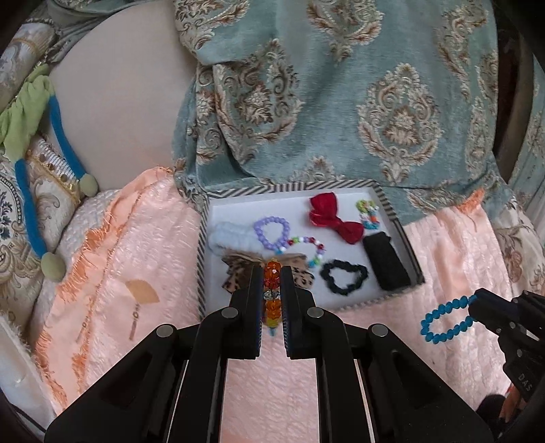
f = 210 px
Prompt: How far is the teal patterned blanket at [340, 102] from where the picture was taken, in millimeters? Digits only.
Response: 332

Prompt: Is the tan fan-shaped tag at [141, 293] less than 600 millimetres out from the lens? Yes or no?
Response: Yes

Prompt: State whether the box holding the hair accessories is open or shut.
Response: The box is open.

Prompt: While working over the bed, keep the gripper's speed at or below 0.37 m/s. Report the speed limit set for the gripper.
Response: The gripper's speed limit is 0.37 m/s.

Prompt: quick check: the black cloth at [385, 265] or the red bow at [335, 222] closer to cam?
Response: black cloth

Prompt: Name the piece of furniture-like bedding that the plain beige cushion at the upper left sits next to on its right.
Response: The teal patterned blanket

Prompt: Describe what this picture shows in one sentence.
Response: A robot gripper reaches over a bed where a shallow box holds hair accessories and other small items, with patterned fabrics around it.

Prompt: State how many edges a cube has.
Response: A cube has 12 edges.

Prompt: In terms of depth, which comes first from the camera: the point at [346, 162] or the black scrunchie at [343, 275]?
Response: black scrunchie at [343, 275]

